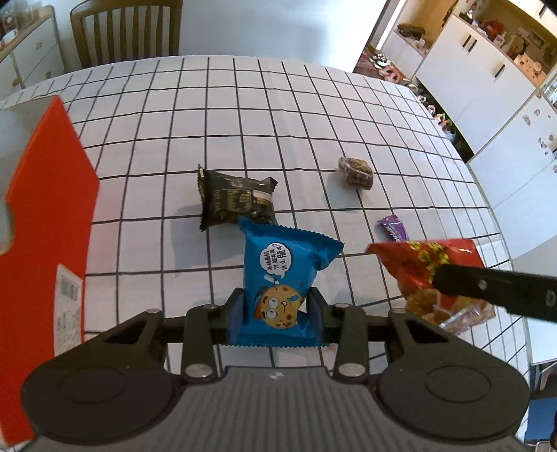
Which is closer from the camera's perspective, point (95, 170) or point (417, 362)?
point (417, 362)

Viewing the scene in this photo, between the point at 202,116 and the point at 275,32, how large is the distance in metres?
0.846

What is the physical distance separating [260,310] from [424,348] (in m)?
0.088

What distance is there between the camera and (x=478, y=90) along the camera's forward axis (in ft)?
4.148

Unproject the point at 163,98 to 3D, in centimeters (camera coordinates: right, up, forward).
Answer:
(-13.4, 15.9, 26.3)

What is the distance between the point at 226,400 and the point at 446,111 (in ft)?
7.766

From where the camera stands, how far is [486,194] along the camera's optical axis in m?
1.423

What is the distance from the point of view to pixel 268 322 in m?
0.130

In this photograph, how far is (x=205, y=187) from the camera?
18.9 cm

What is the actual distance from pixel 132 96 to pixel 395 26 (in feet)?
9.493

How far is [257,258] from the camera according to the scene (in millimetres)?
149

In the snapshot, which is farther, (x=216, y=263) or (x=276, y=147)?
(x=276, y=147)

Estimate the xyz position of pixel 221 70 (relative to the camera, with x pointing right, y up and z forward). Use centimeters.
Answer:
(-7.5, 22.5, 30.8)

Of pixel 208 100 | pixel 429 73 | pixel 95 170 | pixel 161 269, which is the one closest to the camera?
pixel 161 269

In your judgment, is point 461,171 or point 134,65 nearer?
point 134,65

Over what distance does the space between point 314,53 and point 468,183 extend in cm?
91.4

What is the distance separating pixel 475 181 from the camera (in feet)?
4.946

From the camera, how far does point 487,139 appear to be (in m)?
1.329

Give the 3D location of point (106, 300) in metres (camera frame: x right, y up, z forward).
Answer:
(-0.130, -0.053, 0.164)

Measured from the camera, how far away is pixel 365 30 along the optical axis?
0.813m

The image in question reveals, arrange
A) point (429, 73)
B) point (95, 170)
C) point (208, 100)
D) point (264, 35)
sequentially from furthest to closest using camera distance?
1. point (429, 73)
2. point (264, 35)
3. point (208, 100)
4. point (95, 170)

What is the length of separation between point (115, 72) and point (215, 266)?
32.8cm

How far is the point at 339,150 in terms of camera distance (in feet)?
0.925
